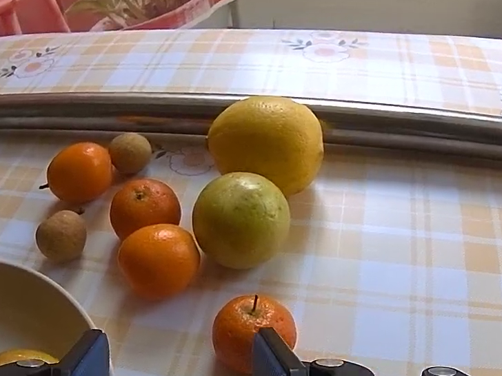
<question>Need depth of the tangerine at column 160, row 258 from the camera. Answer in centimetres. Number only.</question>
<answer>24.0</answer>
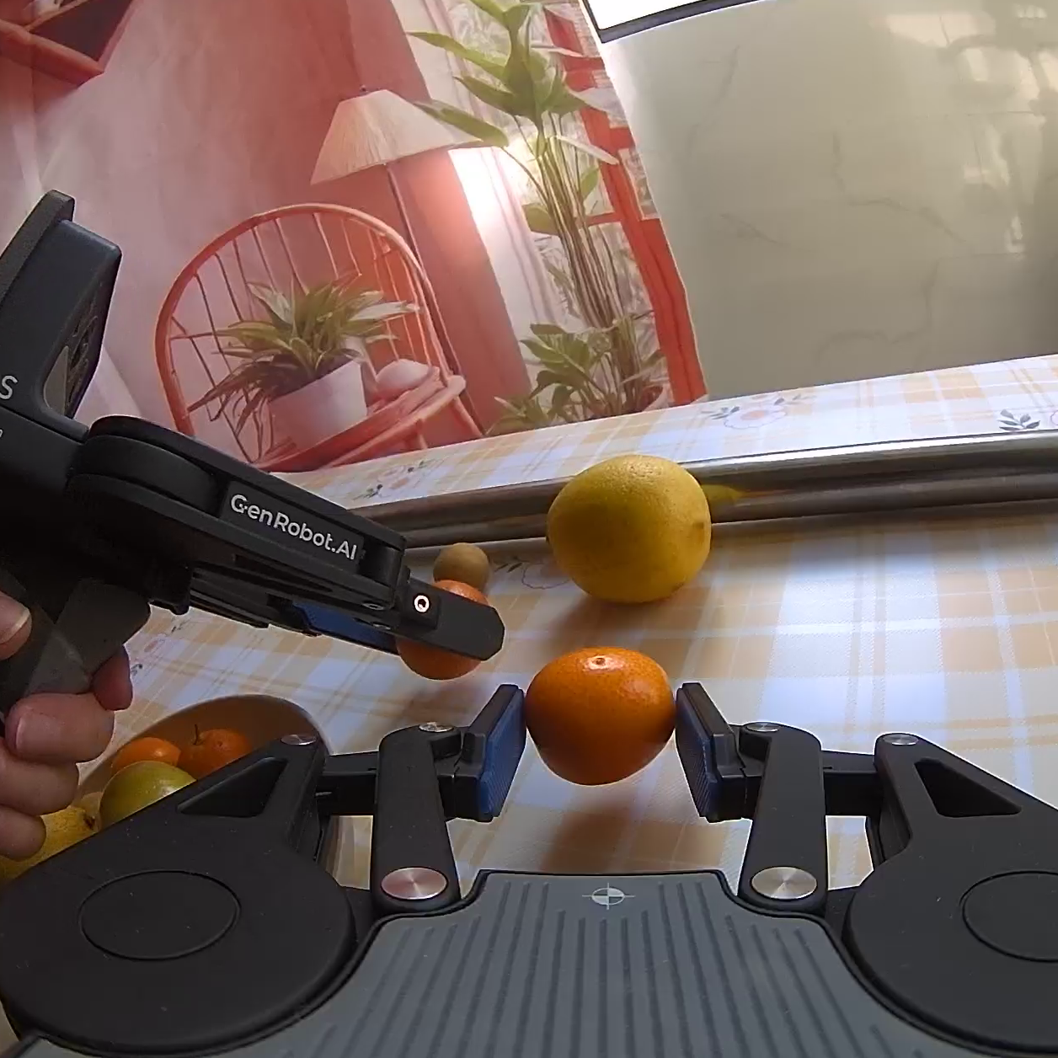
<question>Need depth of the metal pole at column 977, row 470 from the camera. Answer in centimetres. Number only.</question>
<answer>21.1</answer>
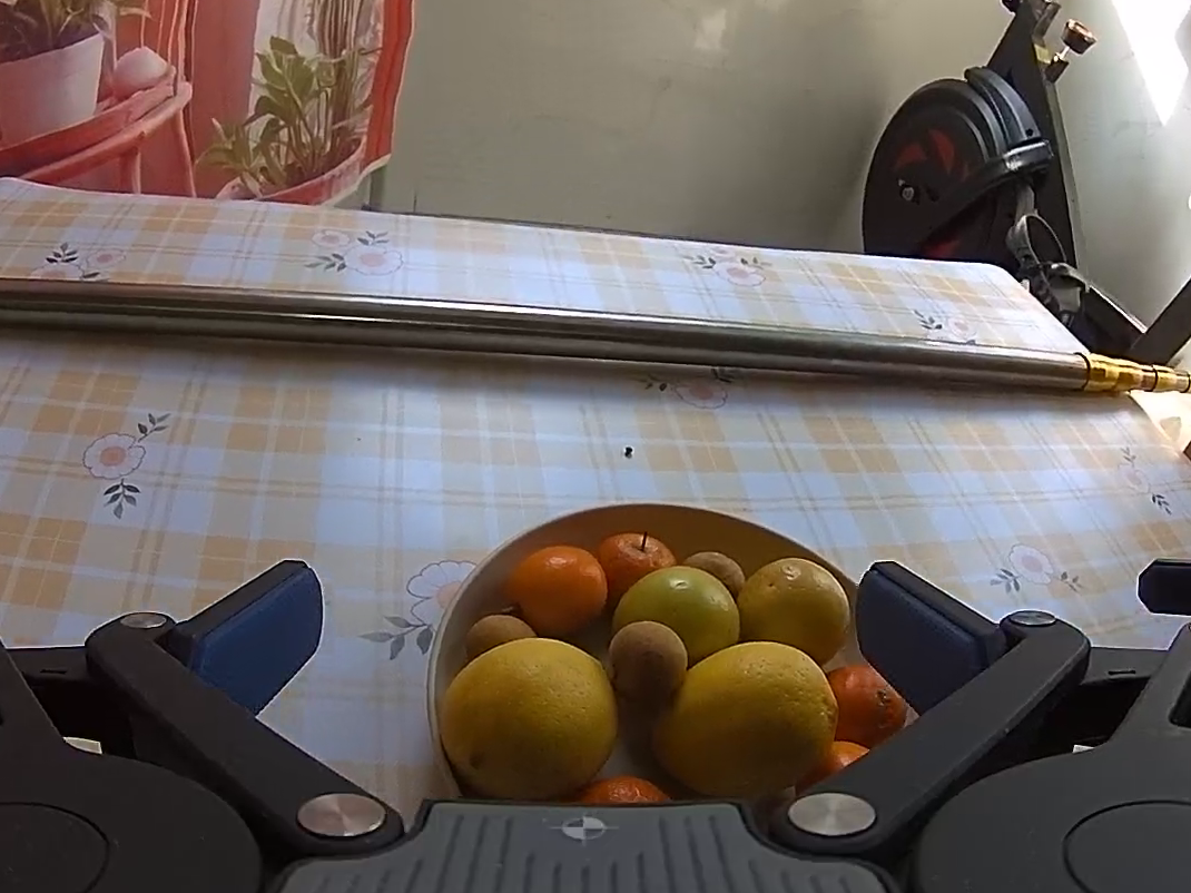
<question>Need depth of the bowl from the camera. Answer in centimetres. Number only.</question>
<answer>36.2</answer>
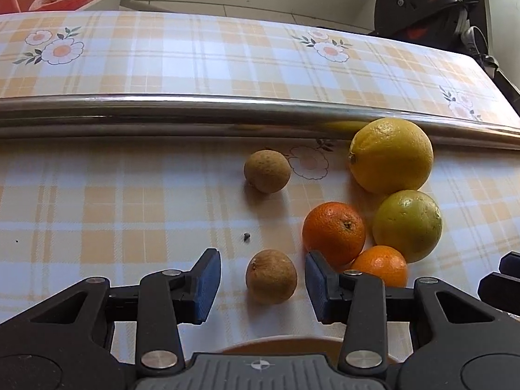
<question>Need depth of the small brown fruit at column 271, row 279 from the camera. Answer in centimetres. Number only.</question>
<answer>16.9</answer>
